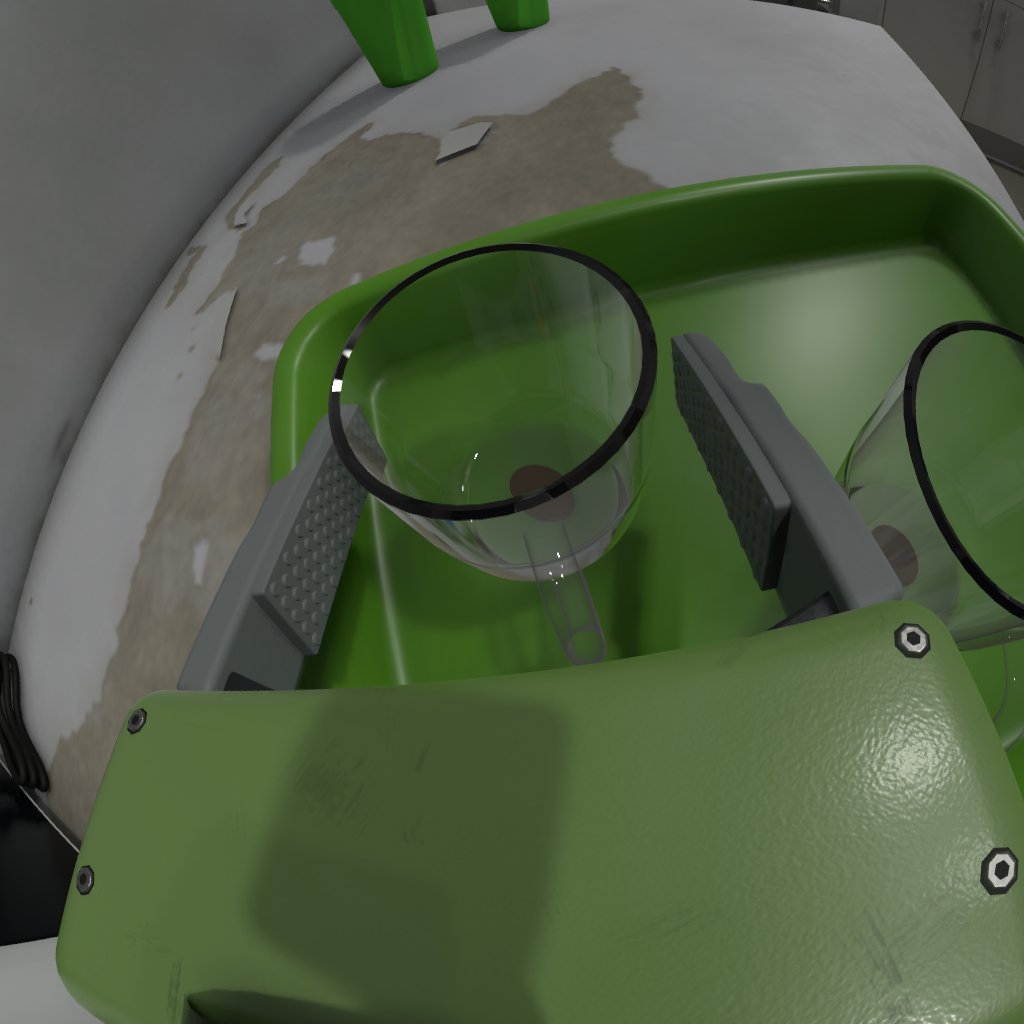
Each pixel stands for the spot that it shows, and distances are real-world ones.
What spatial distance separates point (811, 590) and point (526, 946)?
6.4 centimetres

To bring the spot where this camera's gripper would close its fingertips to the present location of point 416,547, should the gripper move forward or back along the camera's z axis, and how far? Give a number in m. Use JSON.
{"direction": "forward", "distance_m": 0.034}

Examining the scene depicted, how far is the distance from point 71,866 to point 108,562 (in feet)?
0.534

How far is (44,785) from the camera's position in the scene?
0.176 meters

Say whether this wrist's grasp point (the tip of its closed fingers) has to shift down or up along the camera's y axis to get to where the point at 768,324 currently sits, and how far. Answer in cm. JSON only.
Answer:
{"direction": "up", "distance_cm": 4.2}

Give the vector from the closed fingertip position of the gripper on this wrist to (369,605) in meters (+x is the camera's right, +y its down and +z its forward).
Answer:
(-0.048, 0.063, 0.023)

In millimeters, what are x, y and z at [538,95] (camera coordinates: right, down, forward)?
(19, -297, 282)

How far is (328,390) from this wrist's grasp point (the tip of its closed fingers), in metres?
0.088

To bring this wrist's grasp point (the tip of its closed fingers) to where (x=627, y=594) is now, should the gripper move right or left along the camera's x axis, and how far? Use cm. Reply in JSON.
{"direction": "right", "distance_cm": 3.6}

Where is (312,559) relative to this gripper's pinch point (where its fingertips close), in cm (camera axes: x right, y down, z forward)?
(-4.5, 4.3, -3.4)

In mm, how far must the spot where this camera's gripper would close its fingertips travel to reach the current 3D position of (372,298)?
85

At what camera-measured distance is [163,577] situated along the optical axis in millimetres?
204

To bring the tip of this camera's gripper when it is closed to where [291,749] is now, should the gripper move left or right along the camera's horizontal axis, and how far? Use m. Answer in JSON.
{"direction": "left", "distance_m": 0.024}

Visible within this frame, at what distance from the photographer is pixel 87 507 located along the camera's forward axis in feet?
0.784

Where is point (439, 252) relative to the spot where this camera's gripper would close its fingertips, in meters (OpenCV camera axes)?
(-0.028, -0.069, 0.038)

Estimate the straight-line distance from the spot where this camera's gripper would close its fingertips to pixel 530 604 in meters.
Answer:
0.064

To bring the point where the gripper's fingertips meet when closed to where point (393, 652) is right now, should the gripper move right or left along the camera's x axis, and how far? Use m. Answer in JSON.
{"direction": "left", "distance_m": 0.040}

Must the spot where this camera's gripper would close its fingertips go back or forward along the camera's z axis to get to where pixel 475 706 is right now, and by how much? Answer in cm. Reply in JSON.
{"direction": "back", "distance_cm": 9.5}

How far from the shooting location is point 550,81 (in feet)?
0.949

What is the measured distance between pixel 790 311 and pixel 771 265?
27 mm
